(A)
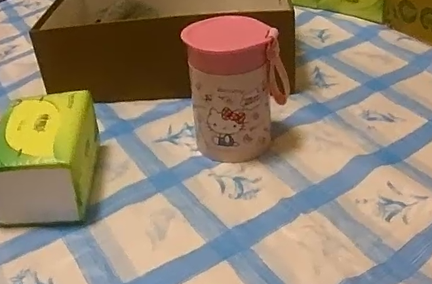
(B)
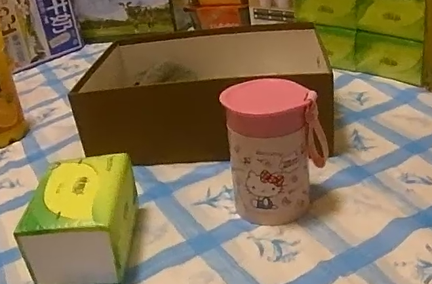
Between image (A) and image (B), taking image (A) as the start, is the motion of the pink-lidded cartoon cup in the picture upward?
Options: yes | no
no
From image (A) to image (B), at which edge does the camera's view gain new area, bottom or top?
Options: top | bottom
top
